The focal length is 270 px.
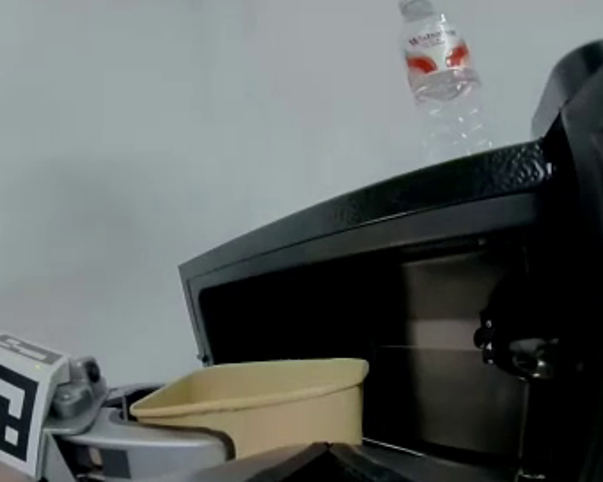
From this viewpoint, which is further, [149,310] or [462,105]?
[149,310]

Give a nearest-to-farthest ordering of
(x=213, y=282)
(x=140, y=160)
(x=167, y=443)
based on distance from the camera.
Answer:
(x=167, y=443)
(x=213, y=282)
(x=140, y=160)

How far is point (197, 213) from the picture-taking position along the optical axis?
2.285 feet

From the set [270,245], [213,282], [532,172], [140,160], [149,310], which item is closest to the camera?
[532,172]

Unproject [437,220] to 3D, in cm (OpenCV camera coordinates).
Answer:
(6.1, -1.2, 11.5)

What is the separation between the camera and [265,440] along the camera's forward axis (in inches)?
4.81

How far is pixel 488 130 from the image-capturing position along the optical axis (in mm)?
192

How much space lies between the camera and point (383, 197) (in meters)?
0.133

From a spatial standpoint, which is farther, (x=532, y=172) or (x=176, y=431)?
(x=176, y=431)

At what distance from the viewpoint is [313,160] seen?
624 millimetres

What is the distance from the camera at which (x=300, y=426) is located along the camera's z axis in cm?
12.6

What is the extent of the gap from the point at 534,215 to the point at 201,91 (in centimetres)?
91.2

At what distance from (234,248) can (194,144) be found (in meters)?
0.622

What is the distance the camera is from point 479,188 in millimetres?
102

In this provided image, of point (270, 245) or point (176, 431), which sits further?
point (270, 245)

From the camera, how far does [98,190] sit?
0.550 m

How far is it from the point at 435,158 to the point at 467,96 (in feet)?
0.192

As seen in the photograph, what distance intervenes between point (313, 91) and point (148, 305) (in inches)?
23.79

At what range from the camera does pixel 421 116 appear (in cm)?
22.9

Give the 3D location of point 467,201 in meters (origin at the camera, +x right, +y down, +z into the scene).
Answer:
(0.070, -0.020, 0.106)

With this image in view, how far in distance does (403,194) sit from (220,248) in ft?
0.570

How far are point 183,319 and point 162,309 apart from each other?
2.21 inches

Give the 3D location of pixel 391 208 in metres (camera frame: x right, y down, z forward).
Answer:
(0.044, -0.017, 0.131)
